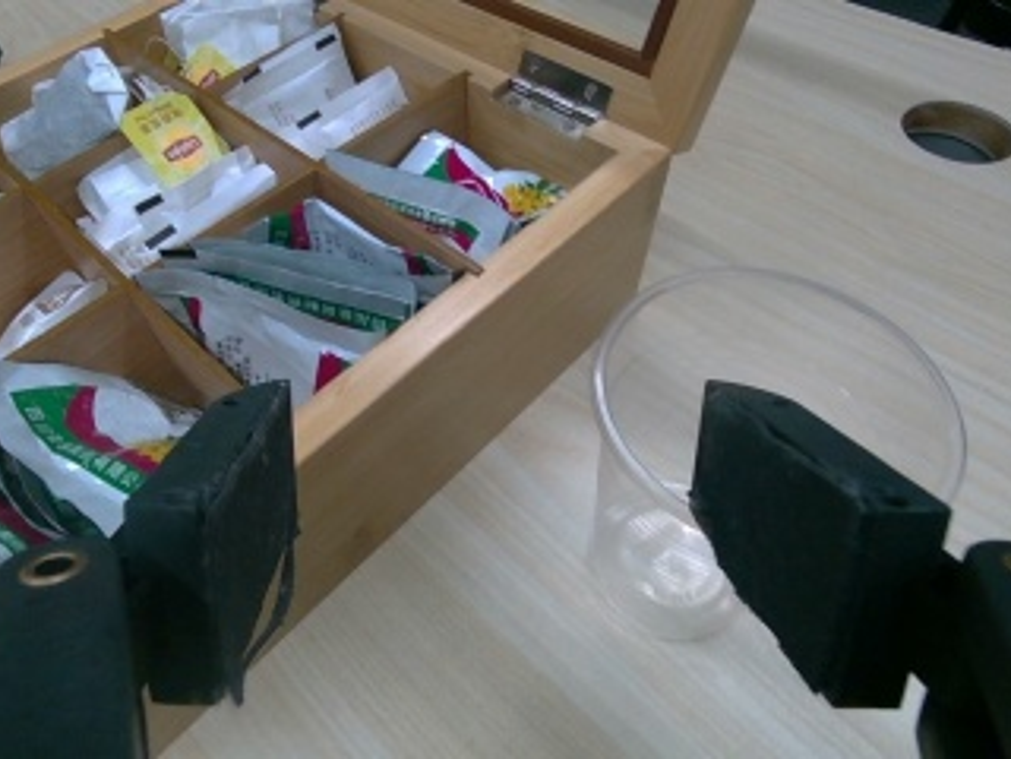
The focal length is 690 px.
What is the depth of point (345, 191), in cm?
21.5
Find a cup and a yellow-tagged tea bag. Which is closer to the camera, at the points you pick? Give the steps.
Cup: pixel (740, 324), depth ≈ 17.1 cm
Yellow-tagged tea bag: pixel (169, 131), depth ≈ 24.3 cm
Depths: 17.1 < 24.3
Answer: cup
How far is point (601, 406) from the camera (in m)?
0.14
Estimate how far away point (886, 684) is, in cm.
7.0
